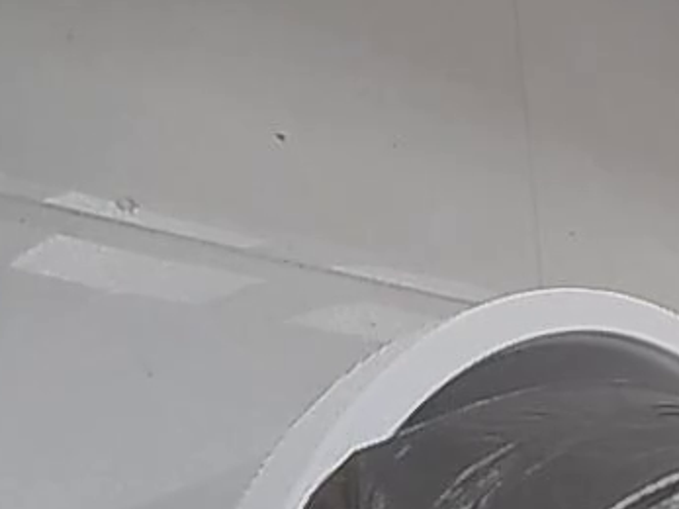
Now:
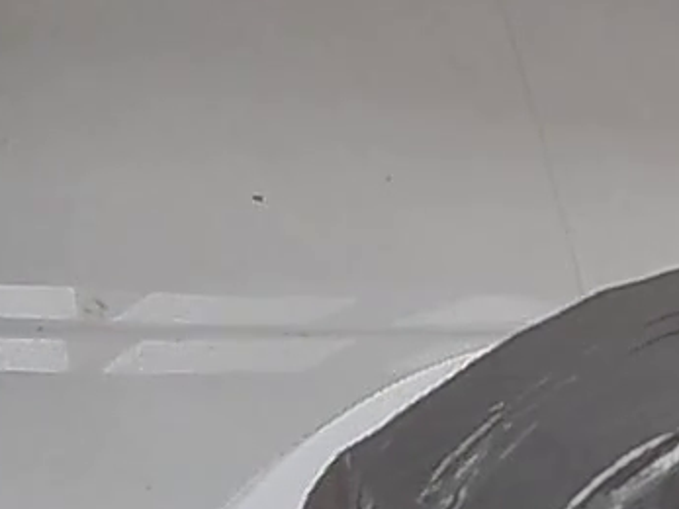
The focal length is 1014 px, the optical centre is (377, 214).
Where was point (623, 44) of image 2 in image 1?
[611, 68]
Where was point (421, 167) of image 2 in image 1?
[423, 140]
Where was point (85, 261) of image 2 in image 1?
[124, 160]
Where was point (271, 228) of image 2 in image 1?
[287, 166]
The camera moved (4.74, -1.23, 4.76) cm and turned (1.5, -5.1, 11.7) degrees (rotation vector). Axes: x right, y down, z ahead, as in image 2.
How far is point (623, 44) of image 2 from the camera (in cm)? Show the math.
Same point in image 1: (611, 68)
Lens distortion: small
With the camera's turn undone = (611, 68) rotated by (-1.5, 5.1, -11.7) degrees = (674, 37)
Shift in x = 674 - 623 = 51 px
Pixels from centre = 674 - 377 = 297 px
Depth = (focal length · move right - pixels from centre · move ahead) / shift = (1014 · 4.74 - 297 · 4.76) / 51 = (4806.36 - 1413.72) / 51 = 3392.64 / 51 = 66.5 cm
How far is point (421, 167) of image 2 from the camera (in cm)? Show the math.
Same point in image 1: (423, 140)
Lens distortion: small
With the camera's turn undone = (423, 140) rotated by (-1.5, 5.1, -11.7) degrees = (500, 149)
Shift in x = 500 - 421 = 79 px
Pixels from centre = 500 - 377 = 123 px
Depth = (focal length · move right - pixels from centre · move ahead) / shift = (1014 · 4.74 - 123 · 4.76) / 79 = (4806.36 - 585.48) / 79 = 4220.88 / 79 = 53.4 cm
